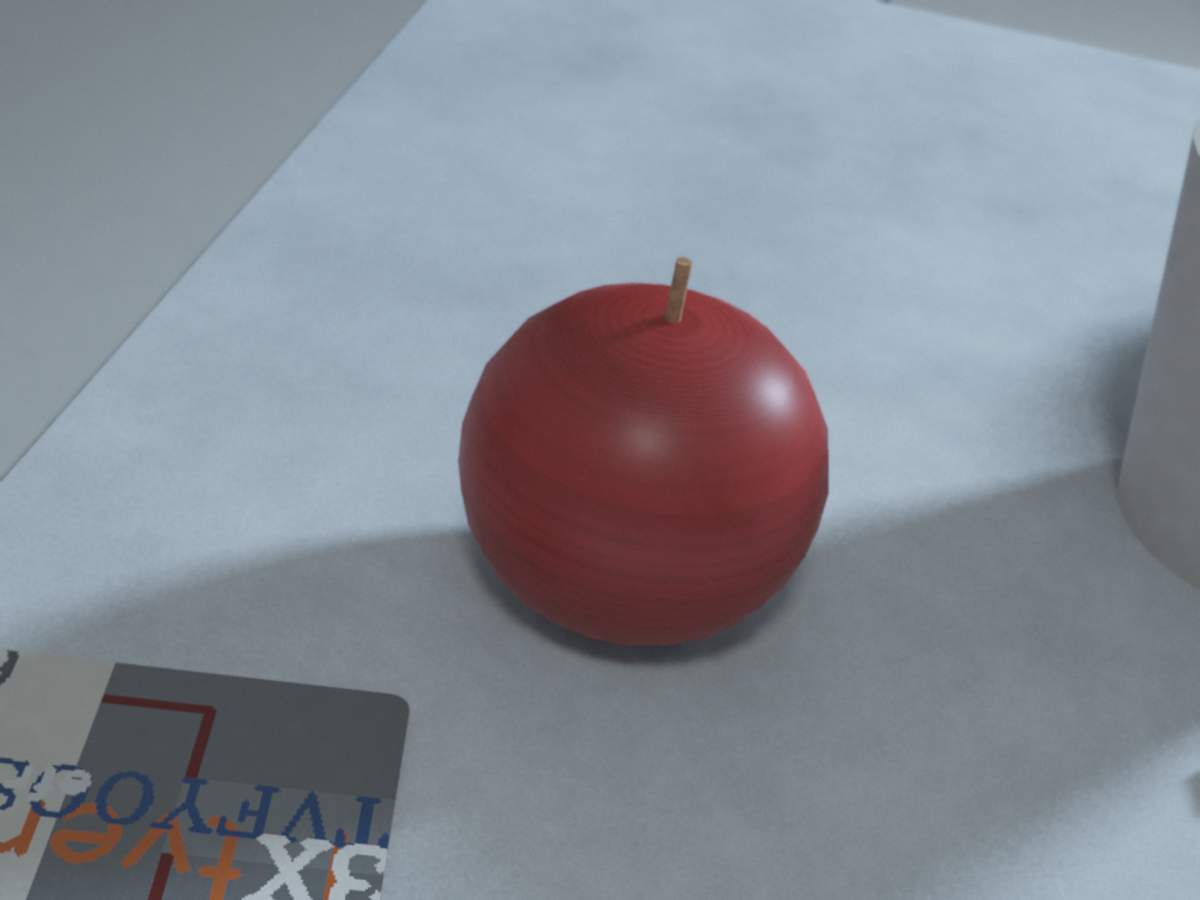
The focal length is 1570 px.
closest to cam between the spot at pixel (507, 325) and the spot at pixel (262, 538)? The spot at pixel (262, 538).
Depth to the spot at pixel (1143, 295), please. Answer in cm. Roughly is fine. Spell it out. Thirty-nine centimetres.
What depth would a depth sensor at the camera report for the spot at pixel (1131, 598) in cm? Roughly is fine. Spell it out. Twenty-nine centimetres.
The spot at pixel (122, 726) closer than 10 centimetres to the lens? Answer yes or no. No.
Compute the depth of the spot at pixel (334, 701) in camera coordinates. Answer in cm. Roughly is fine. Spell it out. Twenty-four centimetres.
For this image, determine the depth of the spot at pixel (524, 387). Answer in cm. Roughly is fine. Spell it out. Twenty-four centimetres.
